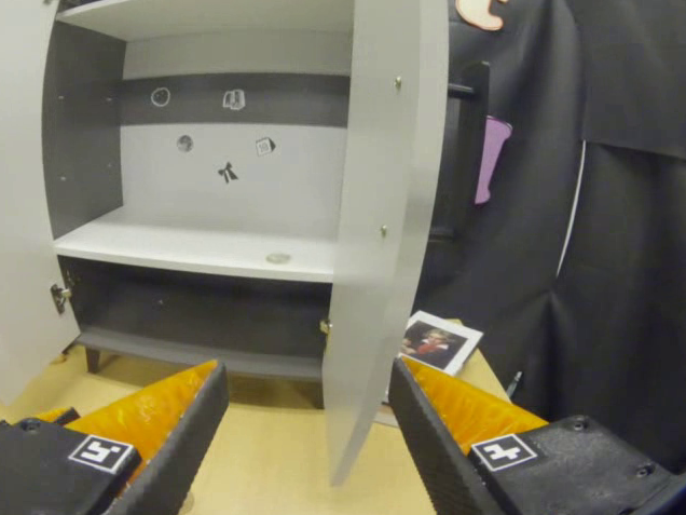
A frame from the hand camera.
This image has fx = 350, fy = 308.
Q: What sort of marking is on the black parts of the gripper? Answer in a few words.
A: Black and white square markers
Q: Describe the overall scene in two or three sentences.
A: A grey and white cabinet on short legs stands with its doors open on a pale yellowish floor, with a few small flat shapes on its inside back panel. Dark fabric hangs to the right, where a printed picture lies near the cabinet door. Two black and orange gripper fingers reach in from the bottom of the view.
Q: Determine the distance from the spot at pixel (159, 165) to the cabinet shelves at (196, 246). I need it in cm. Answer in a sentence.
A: The 3D distance between the spot at pixel (159, 165) and the cabinet shelves at (196, 246) comes to 26.0 centimeters.
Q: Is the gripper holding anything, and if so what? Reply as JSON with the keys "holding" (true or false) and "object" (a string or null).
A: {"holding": false, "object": null}
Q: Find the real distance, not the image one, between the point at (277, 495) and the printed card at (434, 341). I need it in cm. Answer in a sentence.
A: Taking depth into account, the point at (277, 495) and the printed card at (434, 341) are 45.3 centimeters apart.
